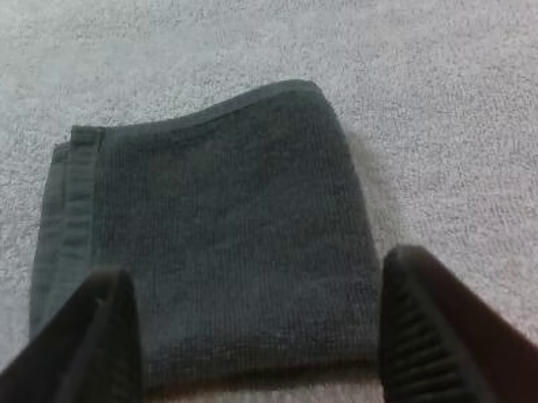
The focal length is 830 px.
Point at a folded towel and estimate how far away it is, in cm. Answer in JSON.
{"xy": [206, 232], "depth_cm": 33.5}
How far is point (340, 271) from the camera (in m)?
0.32
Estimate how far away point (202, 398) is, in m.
0.31
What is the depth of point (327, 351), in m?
0.30
